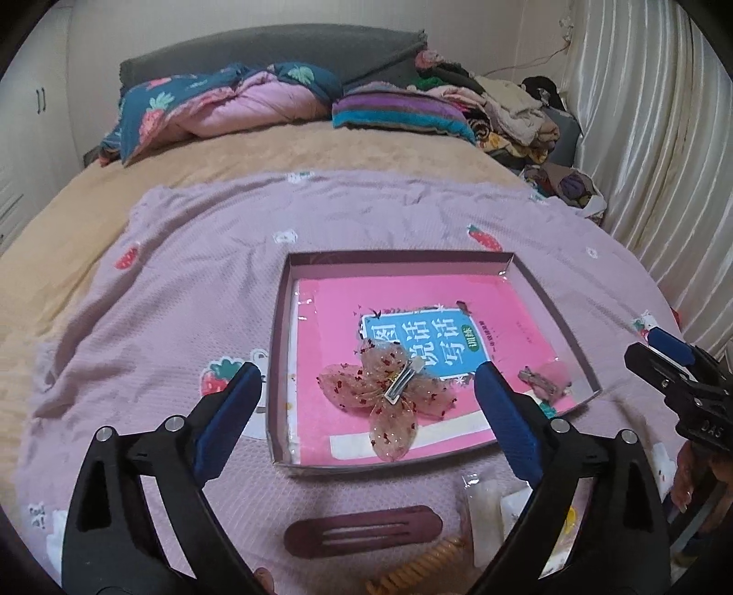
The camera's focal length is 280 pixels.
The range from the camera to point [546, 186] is 125.0 cm.
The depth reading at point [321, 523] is 14.1 cm.
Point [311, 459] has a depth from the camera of 18.6 cm.
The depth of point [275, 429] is 17.7 cm.
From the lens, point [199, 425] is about 6.4 cm away.
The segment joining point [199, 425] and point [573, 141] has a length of 214.9 cm.
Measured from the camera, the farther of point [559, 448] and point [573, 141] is point [573, 141].
